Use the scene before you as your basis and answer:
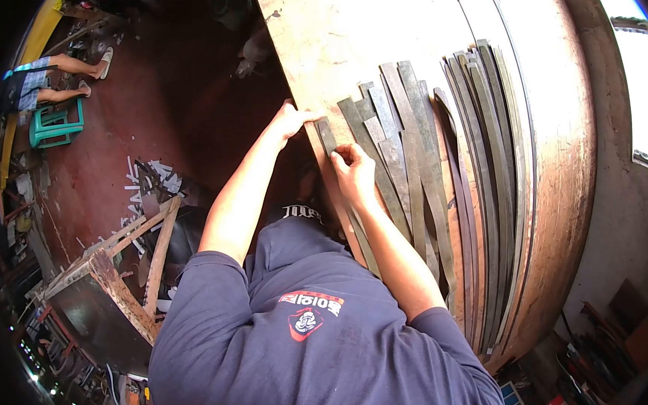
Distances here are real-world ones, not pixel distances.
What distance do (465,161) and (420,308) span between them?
1.239 ft

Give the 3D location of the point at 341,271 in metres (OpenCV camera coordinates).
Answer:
(0.028, 0.112, 0.367)

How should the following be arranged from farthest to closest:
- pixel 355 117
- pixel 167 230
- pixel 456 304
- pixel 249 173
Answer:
pixel 167 230
pixel 456 304
pixel 355 117
pixel 249 173

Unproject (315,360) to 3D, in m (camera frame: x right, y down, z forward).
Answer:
(-0.010, 0.142, 0.175)

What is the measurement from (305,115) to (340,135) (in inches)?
3.35

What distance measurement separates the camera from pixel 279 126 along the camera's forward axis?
0.41 meters

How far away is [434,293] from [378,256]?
127mm

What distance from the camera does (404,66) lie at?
415 millimetres

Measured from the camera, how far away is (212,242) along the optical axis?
0.32 metres

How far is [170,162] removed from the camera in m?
1.28

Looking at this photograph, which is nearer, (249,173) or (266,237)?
(249,173)

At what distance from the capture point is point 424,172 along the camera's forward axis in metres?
0.49

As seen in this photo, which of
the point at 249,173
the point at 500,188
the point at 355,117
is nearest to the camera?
the point at 249,173

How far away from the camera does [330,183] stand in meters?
0.51

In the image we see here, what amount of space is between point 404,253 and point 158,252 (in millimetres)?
1102

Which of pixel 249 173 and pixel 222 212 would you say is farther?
pixel 249 173

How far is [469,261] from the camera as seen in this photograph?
0.62 m

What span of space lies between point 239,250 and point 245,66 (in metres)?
0.94

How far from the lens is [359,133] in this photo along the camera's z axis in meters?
0.47

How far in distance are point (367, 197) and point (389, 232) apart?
75 mm

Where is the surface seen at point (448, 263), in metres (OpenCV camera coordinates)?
(0.352, 0.175, 0.581)

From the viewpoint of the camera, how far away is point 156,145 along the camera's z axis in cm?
123.1

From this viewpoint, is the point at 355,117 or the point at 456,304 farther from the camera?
the point at 456,304
